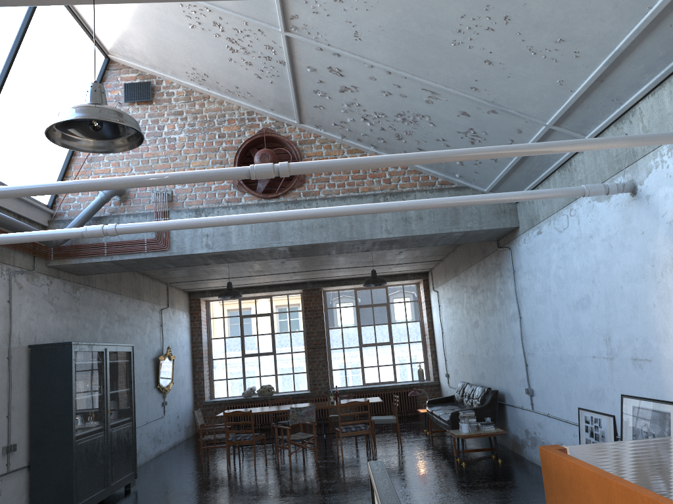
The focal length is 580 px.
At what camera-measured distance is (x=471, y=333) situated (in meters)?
11.9

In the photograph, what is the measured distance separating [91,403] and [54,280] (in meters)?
1.88

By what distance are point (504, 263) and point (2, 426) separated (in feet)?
23.9

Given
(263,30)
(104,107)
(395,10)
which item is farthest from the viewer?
(263,30)

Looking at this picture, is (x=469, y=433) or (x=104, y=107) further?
(x=469, y=433)

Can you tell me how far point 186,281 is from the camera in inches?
564

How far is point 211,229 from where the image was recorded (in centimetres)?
840

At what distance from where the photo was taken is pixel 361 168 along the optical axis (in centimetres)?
393

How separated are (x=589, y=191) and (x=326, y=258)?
801 centimetres

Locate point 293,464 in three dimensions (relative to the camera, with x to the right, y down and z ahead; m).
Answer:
(-0.75, 3.72, 10.18)

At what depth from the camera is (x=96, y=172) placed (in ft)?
28.4

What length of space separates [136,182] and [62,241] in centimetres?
494

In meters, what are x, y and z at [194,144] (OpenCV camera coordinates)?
(-2.13, -1.61, 8.73)

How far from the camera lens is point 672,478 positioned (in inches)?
175

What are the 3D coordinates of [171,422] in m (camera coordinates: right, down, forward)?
(-3.90, 4.06, 13.82)

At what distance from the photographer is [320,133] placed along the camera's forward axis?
8.66 metres

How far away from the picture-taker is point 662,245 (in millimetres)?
4867

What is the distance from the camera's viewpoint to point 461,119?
6614 mm

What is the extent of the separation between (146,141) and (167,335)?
6.62m

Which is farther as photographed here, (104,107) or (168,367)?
(168,367)

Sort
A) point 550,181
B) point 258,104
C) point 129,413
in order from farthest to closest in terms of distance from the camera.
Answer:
point 129,413 → point 258,104 → point 550,181

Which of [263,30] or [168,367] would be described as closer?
[263,30]

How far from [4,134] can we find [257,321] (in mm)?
10826
